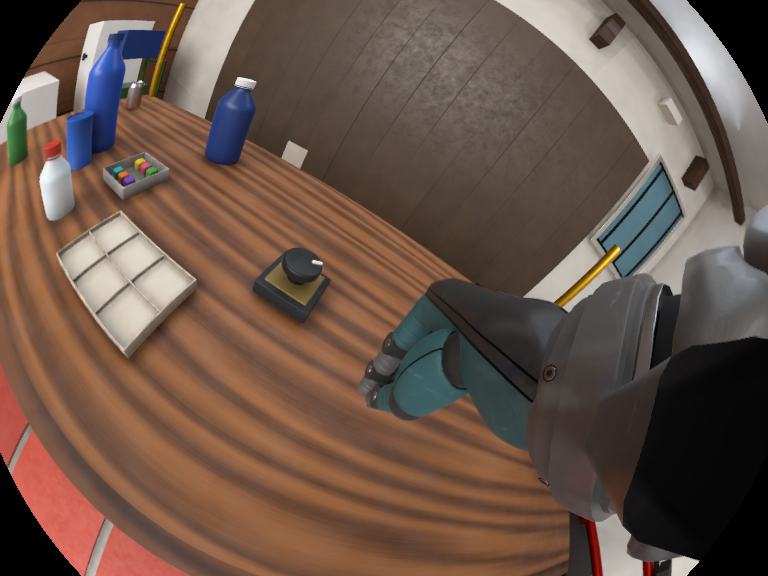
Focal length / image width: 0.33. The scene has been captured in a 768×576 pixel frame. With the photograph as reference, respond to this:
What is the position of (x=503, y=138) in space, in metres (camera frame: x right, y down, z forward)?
(0.730, -0.913, 1.229)

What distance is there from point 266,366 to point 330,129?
1623 mm

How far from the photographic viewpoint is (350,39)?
1016 mm

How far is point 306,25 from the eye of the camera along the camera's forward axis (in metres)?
0.957

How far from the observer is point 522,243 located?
1585mm

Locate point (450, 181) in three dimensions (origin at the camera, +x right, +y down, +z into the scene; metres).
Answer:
(0.424, -0.680, 1.471)

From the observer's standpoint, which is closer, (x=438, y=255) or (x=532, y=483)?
(x=532, y=483)

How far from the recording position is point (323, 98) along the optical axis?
1287 millimetres

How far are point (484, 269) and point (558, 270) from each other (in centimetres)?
69.5

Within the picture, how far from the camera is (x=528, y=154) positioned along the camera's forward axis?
4.067 ft

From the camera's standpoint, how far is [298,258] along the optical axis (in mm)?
339

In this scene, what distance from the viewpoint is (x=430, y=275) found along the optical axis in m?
0.658

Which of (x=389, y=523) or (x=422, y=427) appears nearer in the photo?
(x=389, y=523)

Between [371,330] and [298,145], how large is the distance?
5.366 feet

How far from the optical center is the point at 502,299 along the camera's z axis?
3.21 inches

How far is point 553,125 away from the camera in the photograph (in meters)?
1.080

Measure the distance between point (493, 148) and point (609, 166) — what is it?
2.922 ft

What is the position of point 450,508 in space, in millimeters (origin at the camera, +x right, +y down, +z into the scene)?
(95, 314, 253)

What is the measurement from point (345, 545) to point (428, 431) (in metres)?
0.209

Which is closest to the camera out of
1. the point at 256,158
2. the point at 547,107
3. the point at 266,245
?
the point at 266,245

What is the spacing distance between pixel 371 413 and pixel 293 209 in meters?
0.449

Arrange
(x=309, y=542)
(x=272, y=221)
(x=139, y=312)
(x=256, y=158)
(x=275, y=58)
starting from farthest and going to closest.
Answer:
(x=275, y=58) → (x=256, y=158) → (x=272, y=221) → (x=139, y=312) → (x=309, y=542)

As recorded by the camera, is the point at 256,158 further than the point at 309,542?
Yes
